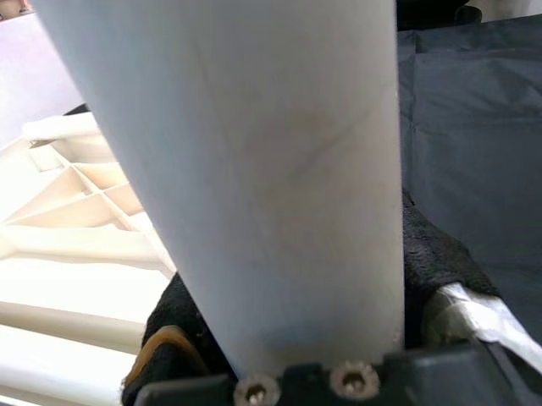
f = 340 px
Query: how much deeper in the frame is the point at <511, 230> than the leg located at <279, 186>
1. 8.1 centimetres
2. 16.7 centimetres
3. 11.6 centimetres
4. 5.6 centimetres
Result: 2.
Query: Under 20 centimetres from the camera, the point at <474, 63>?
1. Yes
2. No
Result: 2.
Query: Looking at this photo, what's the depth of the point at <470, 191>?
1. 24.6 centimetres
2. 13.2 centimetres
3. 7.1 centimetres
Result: 1.
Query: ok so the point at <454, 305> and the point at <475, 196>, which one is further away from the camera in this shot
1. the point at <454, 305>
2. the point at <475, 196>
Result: 2.
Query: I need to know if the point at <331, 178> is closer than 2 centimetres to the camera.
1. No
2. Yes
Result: 1.
